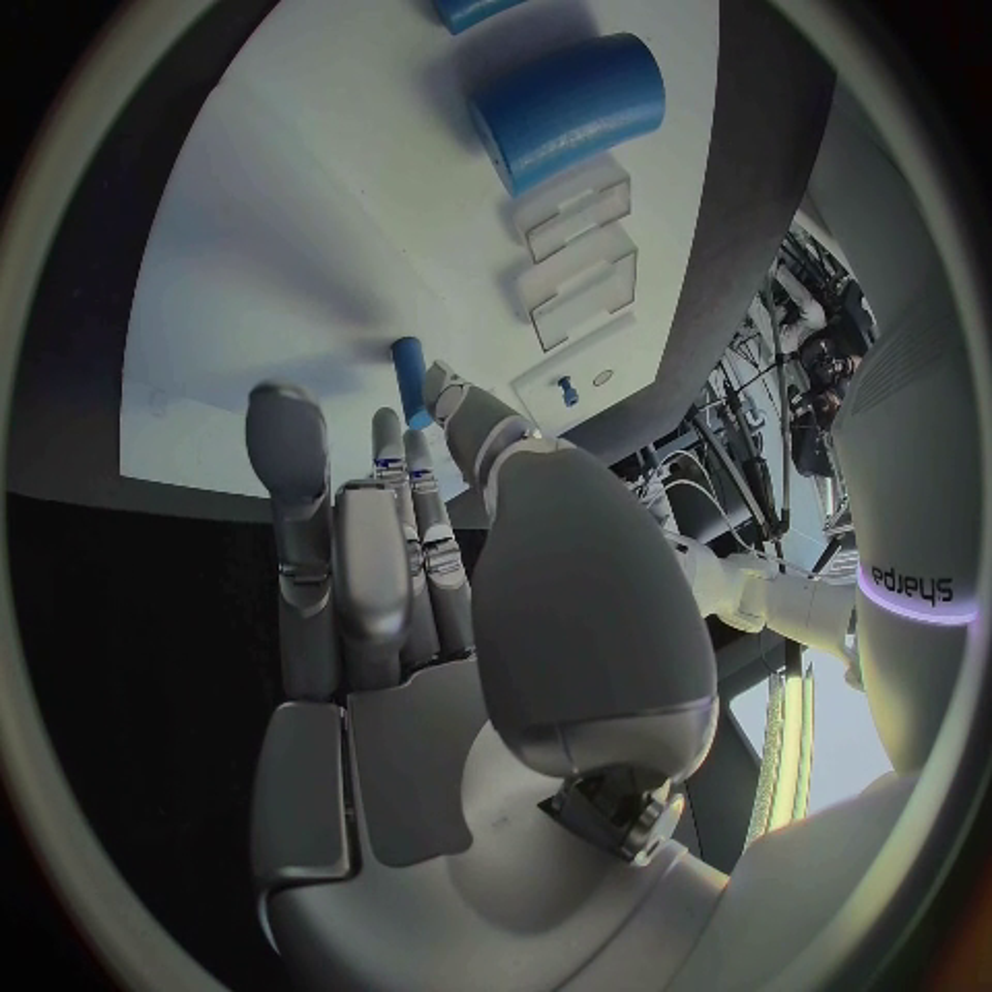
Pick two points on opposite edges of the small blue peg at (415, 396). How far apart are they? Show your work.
Physical span ≈ 4.5 cm
Edges: (404, 337), (421, 429)
Span in the image = √((421 - 404)² + (429 - 337)²) = 94 px
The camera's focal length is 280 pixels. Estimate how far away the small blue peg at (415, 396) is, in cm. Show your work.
Distance = focal length × physical span / span in the image = 280 × 4.5 / 94 = 13.4 cm
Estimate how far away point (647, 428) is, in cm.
52.8
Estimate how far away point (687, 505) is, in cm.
131.0
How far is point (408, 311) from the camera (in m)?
0.134
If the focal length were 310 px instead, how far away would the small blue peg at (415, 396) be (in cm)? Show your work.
Distance = focal length × physical span / span in the image = 310 × 4.5 / 94 = 14.8 cm
